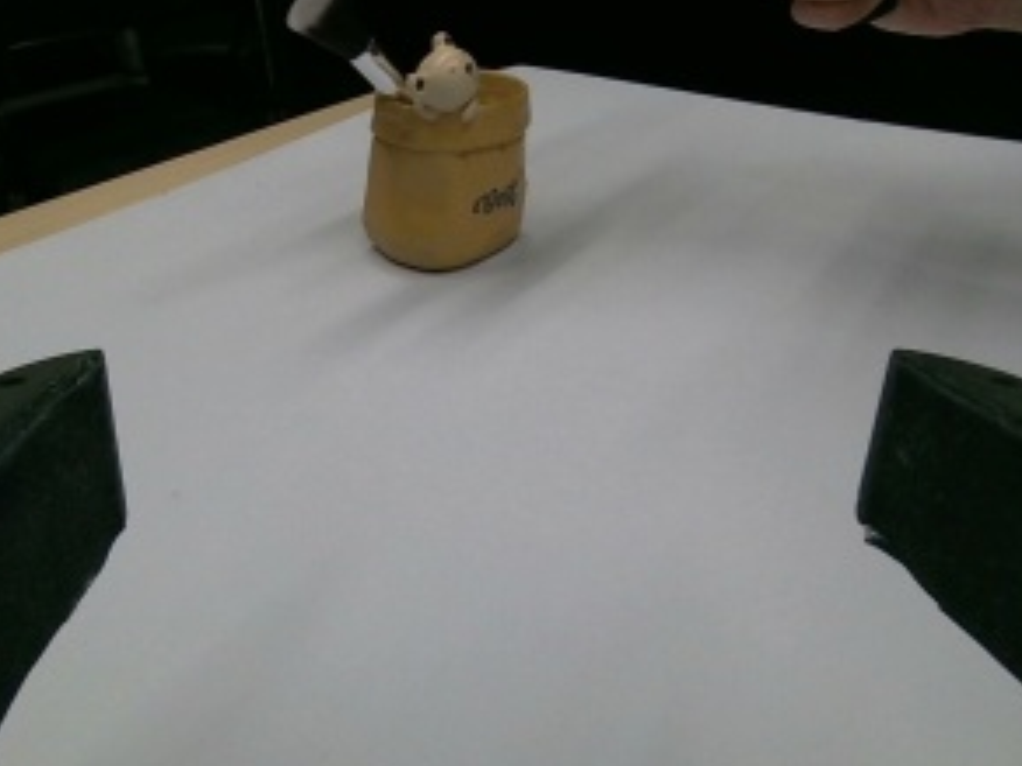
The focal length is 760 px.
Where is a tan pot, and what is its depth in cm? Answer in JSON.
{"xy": [446, 180], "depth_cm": 34.9}
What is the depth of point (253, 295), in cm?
35.8
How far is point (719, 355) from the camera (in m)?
0.316
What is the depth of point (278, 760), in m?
0.179
